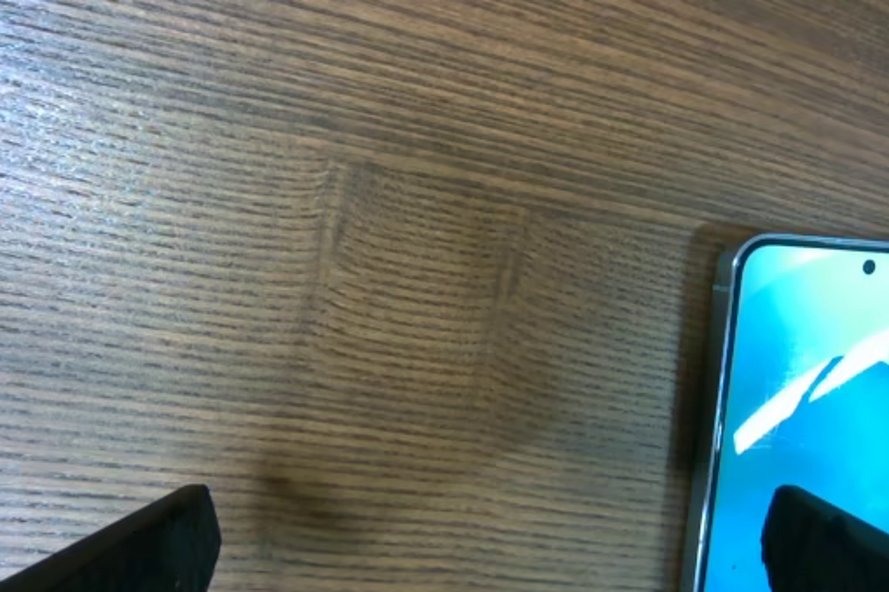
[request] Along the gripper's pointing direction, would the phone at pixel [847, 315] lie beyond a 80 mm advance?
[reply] No
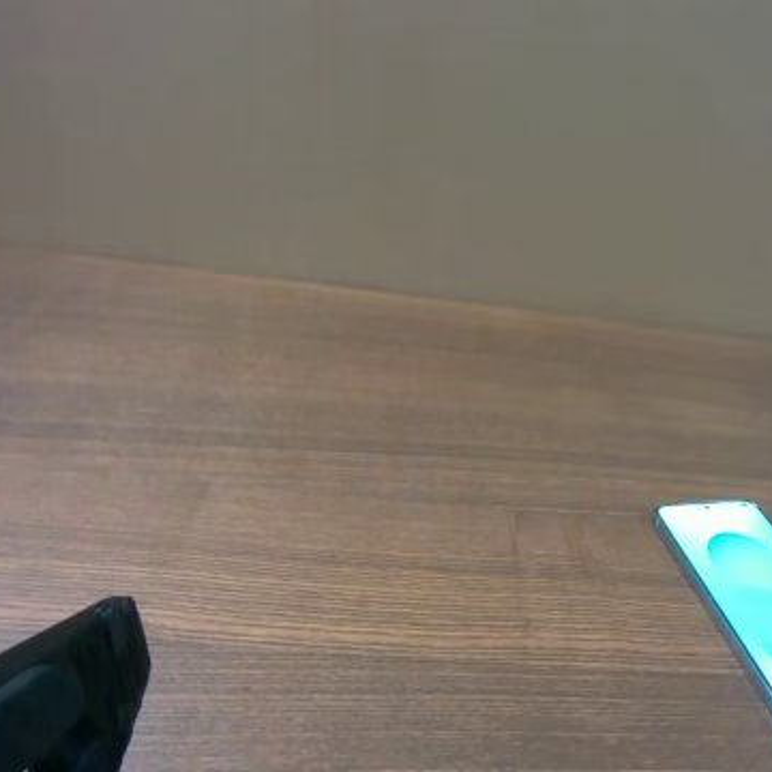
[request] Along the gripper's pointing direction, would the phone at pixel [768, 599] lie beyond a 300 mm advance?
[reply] No
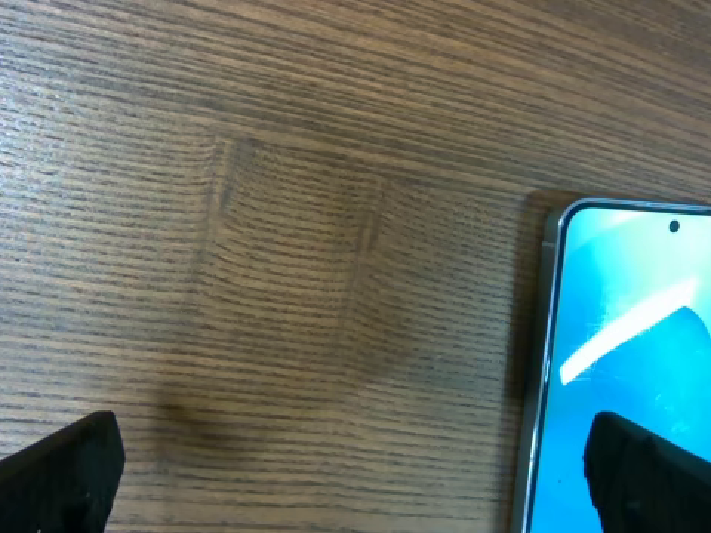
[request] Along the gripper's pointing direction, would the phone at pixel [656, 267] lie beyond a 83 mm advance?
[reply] No
